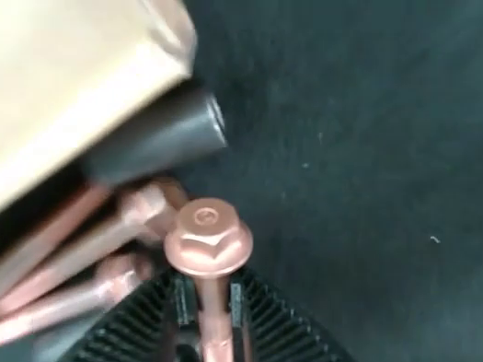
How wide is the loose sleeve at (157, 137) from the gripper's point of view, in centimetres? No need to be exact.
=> Approx. 2 cm
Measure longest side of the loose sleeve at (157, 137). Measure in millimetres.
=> Approx. 42 mm
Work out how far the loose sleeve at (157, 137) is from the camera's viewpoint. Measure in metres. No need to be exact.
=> Approx. 0.12 m
